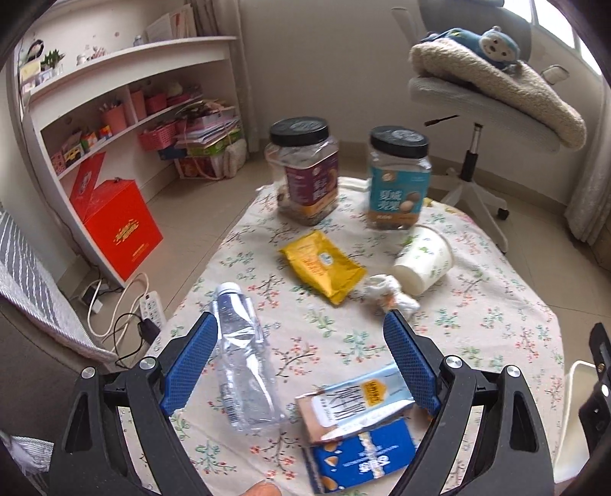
The point at (x=269, y=160) is more remote from the camera than the crushed bottle @ (x=244, y=363) by fifteen centimetres.
Of the point at (x=467, y=232) and the paper cup @ (x=424, y=263), the one in front from the camera's view is the paper cup @ (x=424, y=263).
Looking through the camera, the point at (x=120, y=200) is about sixty-two centimetres away.
Seen from the camera, the point at (x=99, y=238) lies further off than the point at (x=367, y=322) by about twenty-nine centimetres.
Looking at the point at (x=477, y=294) and the point at (x=166, y=121), the one further back is the point at (x=166, y=121).
